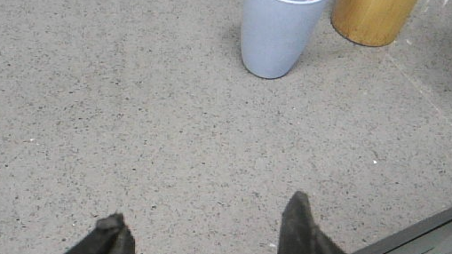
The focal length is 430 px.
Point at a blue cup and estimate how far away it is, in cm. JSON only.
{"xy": [281, 19], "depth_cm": 38.3}
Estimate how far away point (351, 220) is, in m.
0.37
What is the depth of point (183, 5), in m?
0.52
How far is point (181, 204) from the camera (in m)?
0.36
